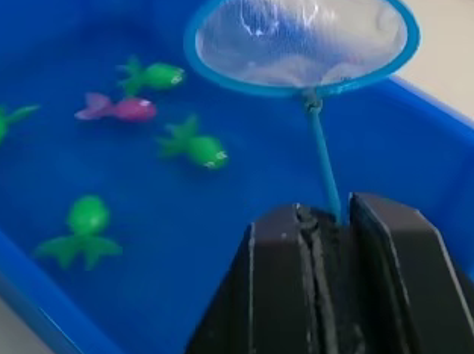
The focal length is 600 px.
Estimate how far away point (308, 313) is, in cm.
6.5
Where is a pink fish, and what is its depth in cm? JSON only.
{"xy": [132, 109], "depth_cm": 31.2}
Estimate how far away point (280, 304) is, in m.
0.065
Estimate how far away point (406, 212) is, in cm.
7.9
